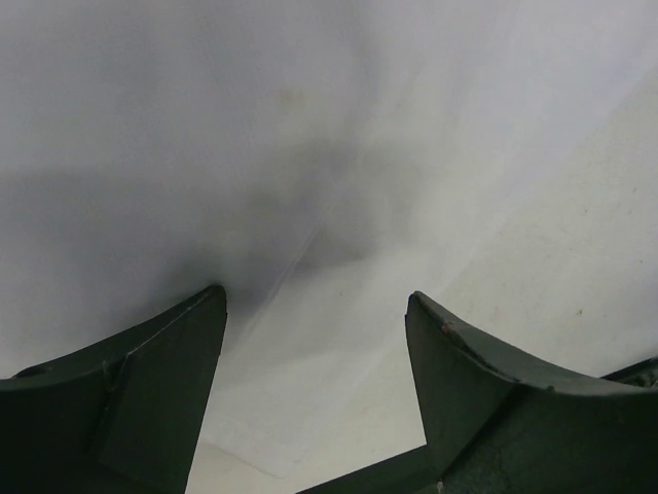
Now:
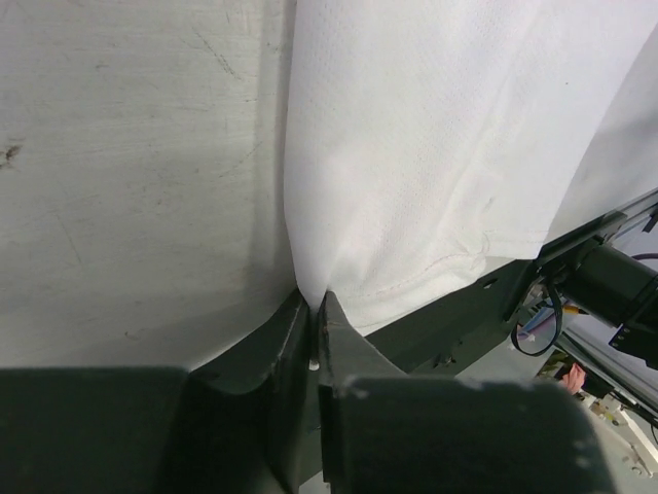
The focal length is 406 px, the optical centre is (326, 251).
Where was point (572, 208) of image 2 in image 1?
[600, 358]
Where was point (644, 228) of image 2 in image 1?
out of view
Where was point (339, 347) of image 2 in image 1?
on the gripper
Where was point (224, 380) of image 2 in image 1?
on the gripper
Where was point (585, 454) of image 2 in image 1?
on the gripper
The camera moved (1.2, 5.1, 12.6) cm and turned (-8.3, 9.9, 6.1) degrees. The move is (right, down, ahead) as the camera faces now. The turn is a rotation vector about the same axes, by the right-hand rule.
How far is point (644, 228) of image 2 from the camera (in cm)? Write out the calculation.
In image 1: out of view, so can't triangulate
Depth by eye ≈ 59.1 cm
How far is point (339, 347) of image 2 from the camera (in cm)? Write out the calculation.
In image 1: it moves with the camera, so can't triangulate
Depth by eye ≈ 9.0 cm
